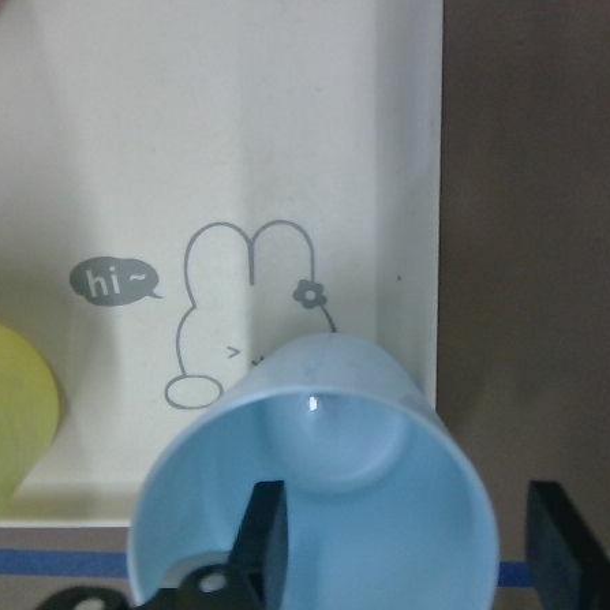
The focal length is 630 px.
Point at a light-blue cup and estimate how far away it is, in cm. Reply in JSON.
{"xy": [392, 521], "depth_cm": 18.9}
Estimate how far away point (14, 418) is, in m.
0.182
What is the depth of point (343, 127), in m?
0.194
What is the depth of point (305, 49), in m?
0.189
